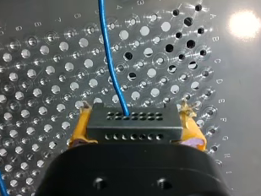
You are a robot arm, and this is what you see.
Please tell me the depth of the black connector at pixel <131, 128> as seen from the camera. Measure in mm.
109 mm
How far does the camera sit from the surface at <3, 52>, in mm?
258 mm
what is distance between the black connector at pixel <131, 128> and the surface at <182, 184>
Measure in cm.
4.3 cm
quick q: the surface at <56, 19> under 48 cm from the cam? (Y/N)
Y
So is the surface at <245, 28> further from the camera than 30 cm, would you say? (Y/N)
N
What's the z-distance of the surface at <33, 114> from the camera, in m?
0.273 m
